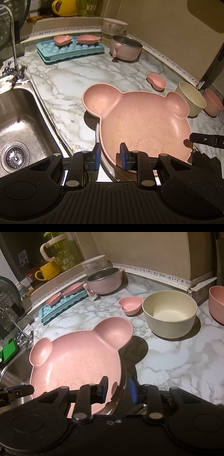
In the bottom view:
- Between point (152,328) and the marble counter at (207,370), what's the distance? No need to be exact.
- ~14cm.
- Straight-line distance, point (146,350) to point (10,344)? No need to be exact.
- ~59cm.
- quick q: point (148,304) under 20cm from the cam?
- No.
